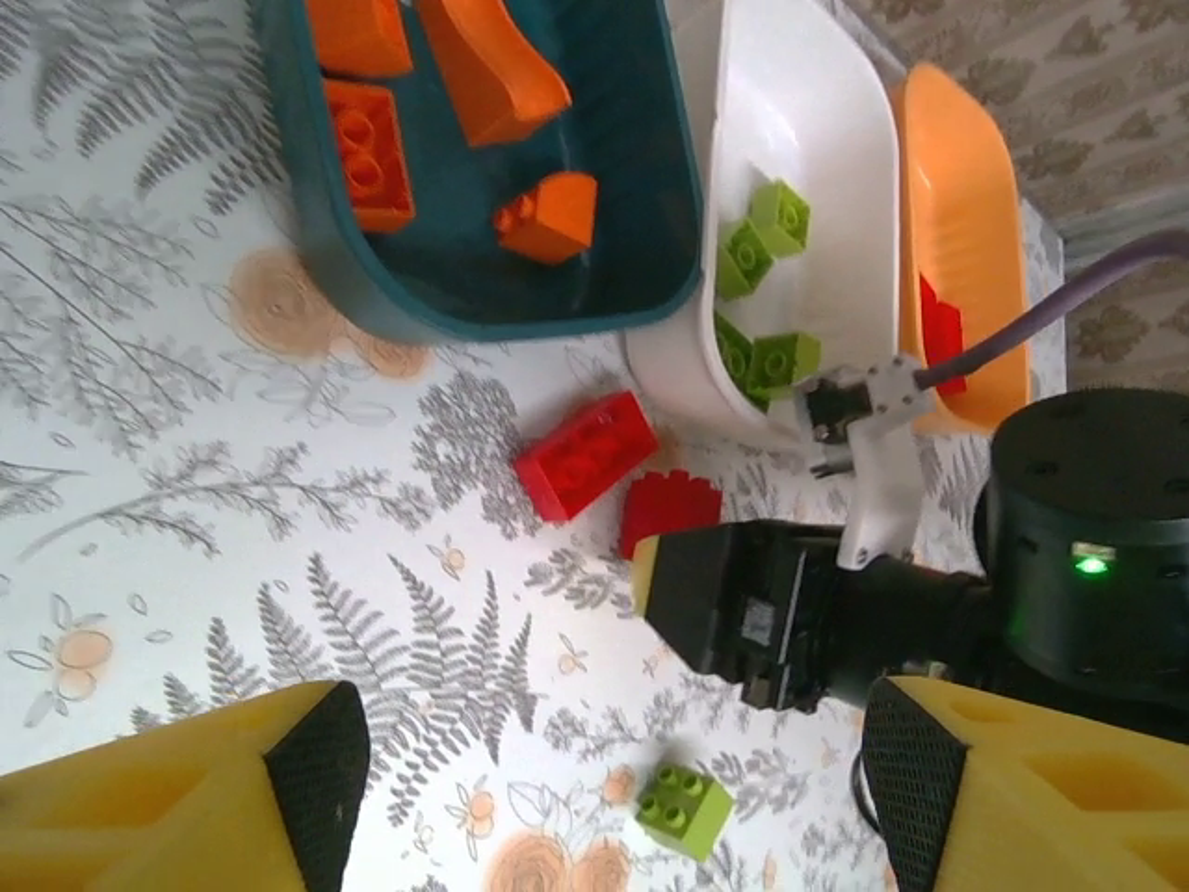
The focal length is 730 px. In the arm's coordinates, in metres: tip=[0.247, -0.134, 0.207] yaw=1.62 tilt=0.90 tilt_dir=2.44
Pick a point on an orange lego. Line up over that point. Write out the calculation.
Orange lego: pixel (547, 223)
Going straight down, the gripper lands at: (234, 625)
Gap right in the picture ≈ 0.101 m
Gap up in the picture ≈ 0.158 m
Picture right, in the arm's axes = (cos(yaw), sin(yaw)) = (cos(1.62), sin(1.62)) = (-0.049, 0.999)
Picture up, in the arm's axes = (-sin(yaw), cos(yaw)) = (-0.999, -0.049)
Move = gap right × picture right + gap up × picture up = 0.101 × (-0.049, 0.999) + 0.158 × (-0.999, -0.049) = (-0.163, 0.093) m
New position = tip + move = (0.247, -0.134) + (-0.163, 0.093) = (0.084, -0.041) m
Distance to move = √((-0.163)² + 0.093²) = 0.188 m
Lined up to begin with (within 0.02 m)? 0.188 ≥ 0.02, so no
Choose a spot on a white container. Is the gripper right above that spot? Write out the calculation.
White container: pixel (786, 101)
Going straight down, the gripper lands at: (234, 625)
Gap right in the picture ≈ 0.288 m
Gap up in the picture ≈ 0.298 m
Picture right, in the arm's axes = (cos(yaw), sin(yaw)) = (cos(1.62), sin(1.62)) = (-0.049, 0.999)
Picture up, in the arm's axes = (-sin(yaw), cos(yaw)) = (-0.999, -0.049)
Move = gap right × picture right + gap up × picture up = 0.288 × (-0.049, 0.999) + 0.298 × (-0.999, -0.049) = (-0.312, 0.273) m
New position = tip + move = (0.247, -0.134) + (-0.312, 0.273) = (-0.065, 0.139) m
Distance to move = √((-0.312)² + 0.273²) = 0.415 m
Lined up (within 0.02 m)? 0.415 ≥ 0.02, so no
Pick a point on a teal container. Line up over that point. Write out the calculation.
Teal container: pixel (431, 283)
Going straight down, the gripper lands at: (234, 625)
Gap right in the picture ≈ 0.066 m
Gap up in the picture ≈ 0.134 m
Picture right, in the arm's axes = (cos(yaw), sin(yaw)) = (cos(1.62), sin(1.62)) = (-0.049, 0.999)
Picture up, in the arm's axes = (-sin(yaw), cos(yaw)) = (-0.999, -0.049)
Move = gap right × picture right + gap up × picture up = 0.066 × (-0.049, 0.999) + 0.134 × (-0.999, -0.049) = (-0.137, 0.059) m
New position = tip + move = (0.247, -0.134) + (-0.137, 0.059) = (0.110, -0.075) m
Distance to move = √((-0.137)² + 0.059²) = 0.149 m
Lined up to begin with (within 0.02 m)? 0.149 ≥ 0.02, so no
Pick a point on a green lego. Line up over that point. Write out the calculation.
Green lego: pixel (688, 807)
Going straight down, the gripper lands at: (234, 625)
Gap right in the picture ≈ 0.187 m
Gap up in the picture ≈ -0.090 m
Picture right, in the arm's axes = (cos(yaw), sin(yaw)) = (cos(1.62), sin(1.62)) = (-0.049, 0.999)
Picture up, in the arm's axes = (-sin(yaw), cos(yaw)) = (-0.999, -0.049)
Move = gap right × picture right + gap up × picture up = 0.187 × (-0.049, 0.999) + (-0.090) × (-0.999, -0.049) = (0.081, 0.191) m
New position = tip + move = (0.247, -0.134) + (0.081, 0.191) = (0.328, 0.057) m
Distance to move = √(0.081² + 0.191²) = 0.207 m
Lined up to begin with (within 0.02 m)? 0.207 ≥ 0.02, so no
